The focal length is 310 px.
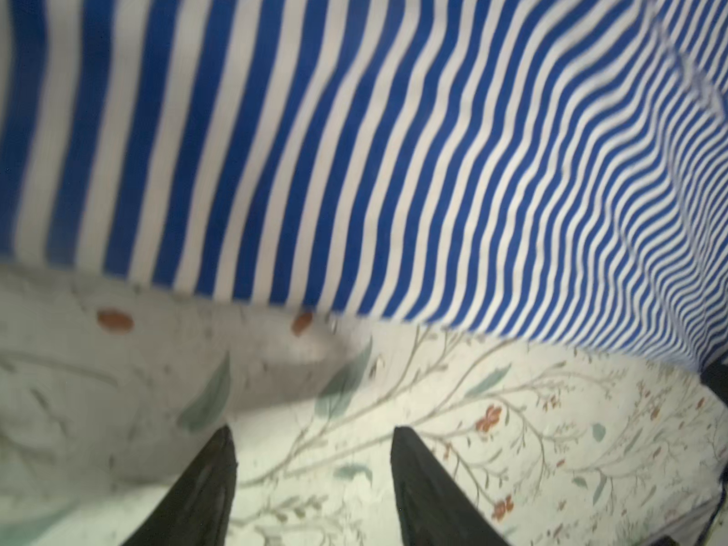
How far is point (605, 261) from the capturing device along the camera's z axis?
0.158m

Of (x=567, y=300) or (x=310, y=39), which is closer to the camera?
(x=310, y=39)

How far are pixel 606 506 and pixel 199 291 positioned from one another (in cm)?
31.4

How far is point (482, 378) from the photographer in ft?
0.460

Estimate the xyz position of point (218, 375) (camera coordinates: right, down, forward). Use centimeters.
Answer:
(-4.2, 2.7, 8.3)

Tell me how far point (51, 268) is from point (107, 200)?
0.061 feet

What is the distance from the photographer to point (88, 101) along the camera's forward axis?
5.4cm

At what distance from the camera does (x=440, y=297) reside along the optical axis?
115 millimetres

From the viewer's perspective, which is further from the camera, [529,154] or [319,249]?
[529,154]

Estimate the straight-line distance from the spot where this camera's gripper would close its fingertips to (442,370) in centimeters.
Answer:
5.8

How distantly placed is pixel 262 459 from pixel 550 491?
0.614ft

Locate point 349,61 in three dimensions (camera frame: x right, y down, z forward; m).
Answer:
(-0.004, -0.051, 0.078)

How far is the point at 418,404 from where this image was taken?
0.126 meters

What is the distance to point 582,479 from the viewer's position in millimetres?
216

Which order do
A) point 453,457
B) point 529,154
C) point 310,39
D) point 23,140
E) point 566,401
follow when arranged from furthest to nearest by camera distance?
point 566,401
point 453,457
point 529,154
point 310,39
point 23,140

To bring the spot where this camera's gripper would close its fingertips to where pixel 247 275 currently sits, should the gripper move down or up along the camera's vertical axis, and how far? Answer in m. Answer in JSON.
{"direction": "up", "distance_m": 0.049}

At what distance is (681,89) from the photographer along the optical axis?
14.8 centimetres

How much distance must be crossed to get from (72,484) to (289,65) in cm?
11.6

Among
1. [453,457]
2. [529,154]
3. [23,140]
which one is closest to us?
[23,140]

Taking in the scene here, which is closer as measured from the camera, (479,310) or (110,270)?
(110,270)

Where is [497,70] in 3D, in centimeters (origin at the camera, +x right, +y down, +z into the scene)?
(4.0, -5.9, 10.1)

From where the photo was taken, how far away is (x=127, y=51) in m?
0.055

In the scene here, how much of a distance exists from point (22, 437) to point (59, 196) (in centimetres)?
5.6

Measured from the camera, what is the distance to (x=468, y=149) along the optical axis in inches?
4.08

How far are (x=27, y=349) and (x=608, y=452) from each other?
0.969 ft

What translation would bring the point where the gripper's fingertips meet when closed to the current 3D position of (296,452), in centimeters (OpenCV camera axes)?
(-0.9, 0.8, 1.0)

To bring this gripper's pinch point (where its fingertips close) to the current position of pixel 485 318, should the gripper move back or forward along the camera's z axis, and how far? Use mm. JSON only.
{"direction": "forward", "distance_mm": 36}
